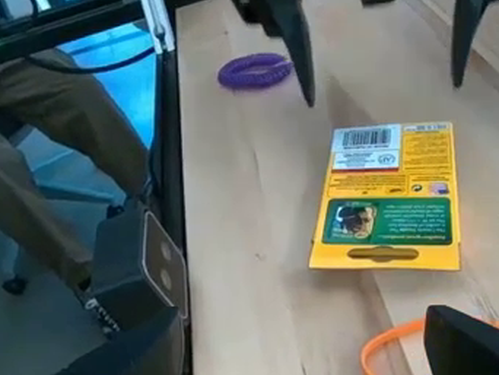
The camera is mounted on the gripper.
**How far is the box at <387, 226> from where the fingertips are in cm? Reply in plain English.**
Roughly 14.0 cm.

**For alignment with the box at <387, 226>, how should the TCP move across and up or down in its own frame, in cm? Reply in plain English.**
Move the gripper 4.8 cm right and 2.1 cm down.

